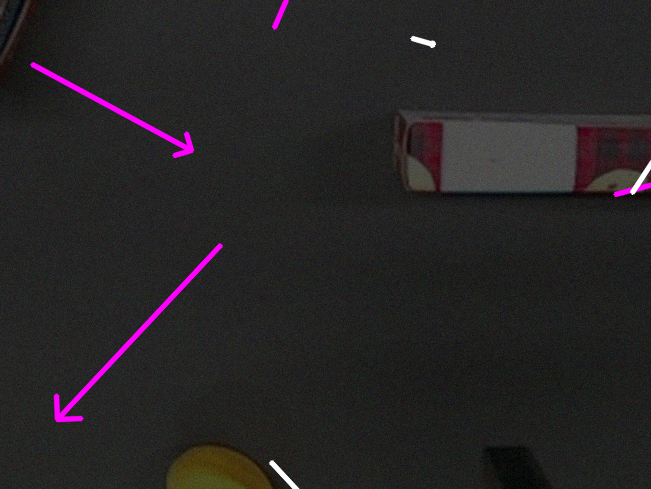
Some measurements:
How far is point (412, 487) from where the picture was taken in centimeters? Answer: Looks like 66.7 cm.
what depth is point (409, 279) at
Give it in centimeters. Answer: Somewhere near 63.0 cm.
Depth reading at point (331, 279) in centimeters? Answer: Its depth is about 62.8 cm.
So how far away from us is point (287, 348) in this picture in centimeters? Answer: Looks like 64.0 cm.
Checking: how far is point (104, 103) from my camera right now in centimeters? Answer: Maybe 59.3 cm.
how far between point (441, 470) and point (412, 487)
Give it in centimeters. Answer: approx 2.3 cm
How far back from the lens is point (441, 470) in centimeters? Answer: Depth: 66.5 cm.
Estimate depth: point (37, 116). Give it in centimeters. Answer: It's about 59.3 cm away.
